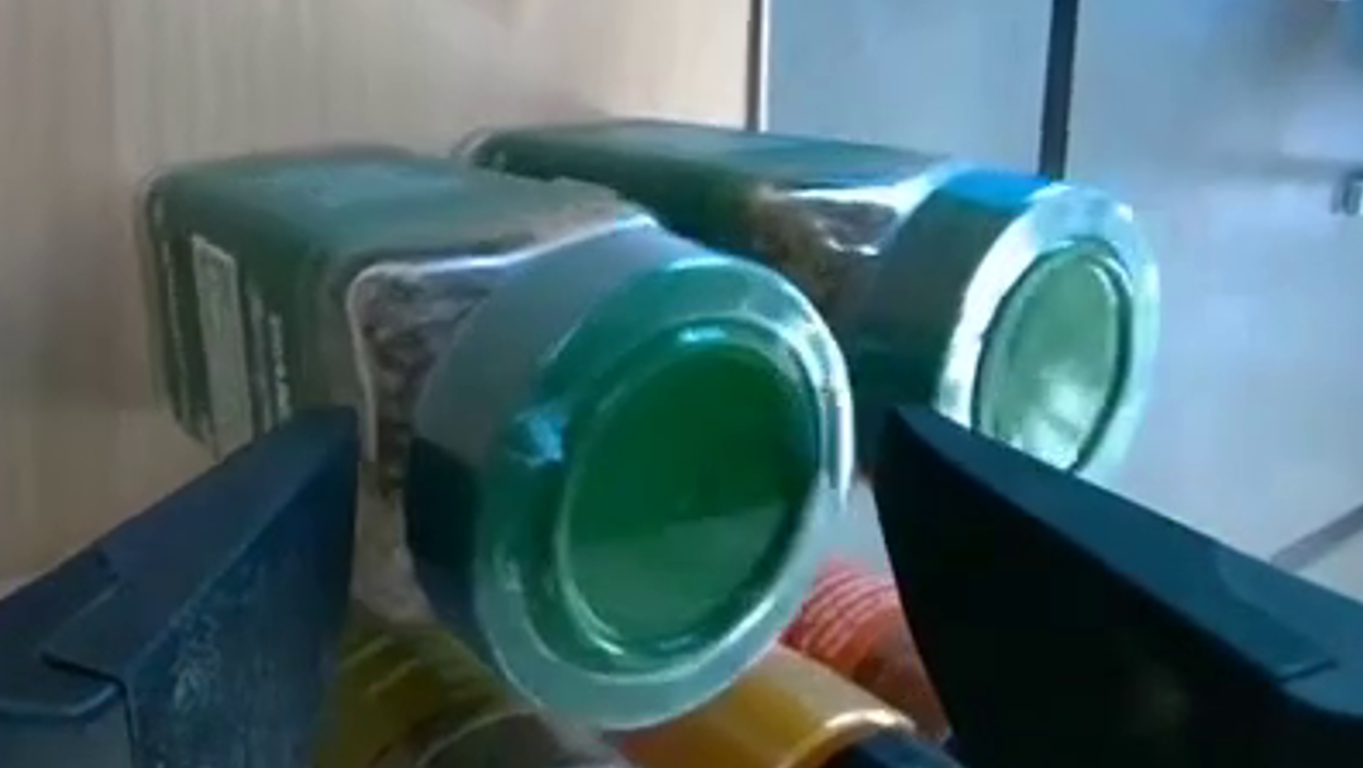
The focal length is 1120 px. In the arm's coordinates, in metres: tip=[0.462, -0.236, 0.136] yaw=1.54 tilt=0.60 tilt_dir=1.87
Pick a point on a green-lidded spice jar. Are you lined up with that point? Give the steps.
Green-lidded spice jar: pixel (586, 370)
Going straight down, the gripper lands at: (626, 449)
Gap right in the image ≈ -0.010 m
Gap up in the image ≈ 0.011 m
Image right, in the arm's axes = (cos(yaw), sin(yaw)) = (cos(1.54), sin(1.54)) = (0.031, 1.000)
Image up, in the arm's axes = (-sin(yaw), cos(yaw)) = (-1.000, 0.031)
Move = gap right × image right + gap up × image up = -0.010 × (0.031, 1.000) + 0.011 × (-1.000, 0.031) = (-0.011, -0.010) m
Target = tip + move = (0.462, -0.236) + (-0.011, -0.010) = (0.451, -0.246) m
Distance to move = √((-0.011)² + (-0.010)²) = 0.015 m
Lined up (within 0.02 m)? 0.015 < 0.02, so yes
